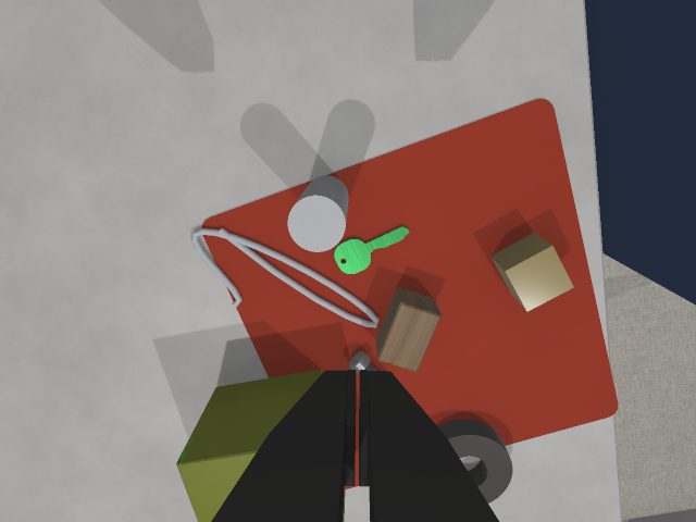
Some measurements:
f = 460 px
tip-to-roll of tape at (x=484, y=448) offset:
right 0.10 m, down 0.14 m, forward 0.19 m
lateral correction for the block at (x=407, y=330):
right
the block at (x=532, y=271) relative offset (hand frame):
right 0.11 m, up 0.00 m, forward 0.17 m
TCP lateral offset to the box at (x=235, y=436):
left 0.08 m
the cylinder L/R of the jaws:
left
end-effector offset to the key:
right 0.00 m, up 0.01 m, forward 0.19 m
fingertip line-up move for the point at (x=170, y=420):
left 0.15 m, down 0.13 m
